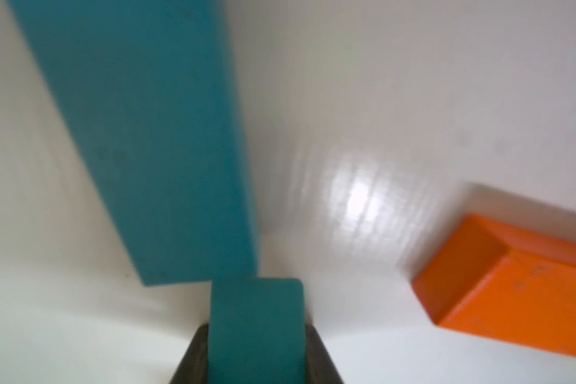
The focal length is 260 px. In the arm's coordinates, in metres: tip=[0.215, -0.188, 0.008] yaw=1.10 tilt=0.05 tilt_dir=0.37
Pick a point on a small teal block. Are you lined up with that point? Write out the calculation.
Small teal block: pixel (257, 344)
Spot straight below the gripper: (257, 339)
Offset right in the image ~ -0.001 m
Offset up in the image ~ 0.017 m
Image right, in the arm's axes = (cos(yaw), sin(yaw)) = (cos(1.10), sin(1.10)) = (0.454, 0.891)
Image up, in the arm's axes = (-sin(yaw), cos(yaw)) = (-0.891, 0.454)
Move = offset right * image right + offset up * image up = -0.001 * (0.454, 0.891) + 0.017 * (-0.891, 0.454) = (-0.016, 0.007) m
Goal = tip + move = (0.215, -0.188) + (-0.016, 0.007) = (0.199, -0.181) m
Length of the move = sqrt((-0.016)**2 + 0.007**2) = 0.017 m
Lined up (within 0.02 m)? 0.017 < 0.02, so yes
